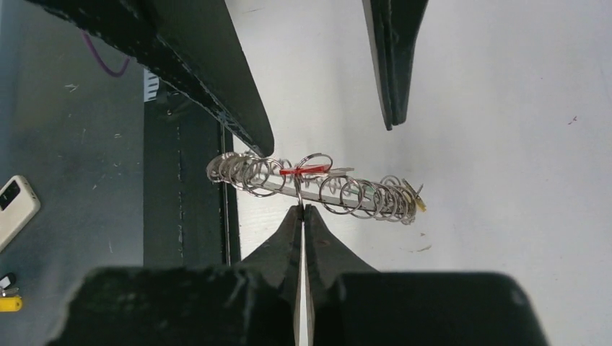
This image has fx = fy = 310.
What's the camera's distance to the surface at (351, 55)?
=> 41.3 centimeters
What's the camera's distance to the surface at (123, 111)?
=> 49.9 centimeters
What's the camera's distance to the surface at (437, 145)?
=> 37.1 centimeters
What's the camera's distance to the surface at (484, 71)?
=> 36.8 centimeters
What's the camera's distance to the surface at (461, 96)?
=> 37.1 centimeters
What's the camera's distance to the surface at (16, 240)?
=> 52.3 centimeters
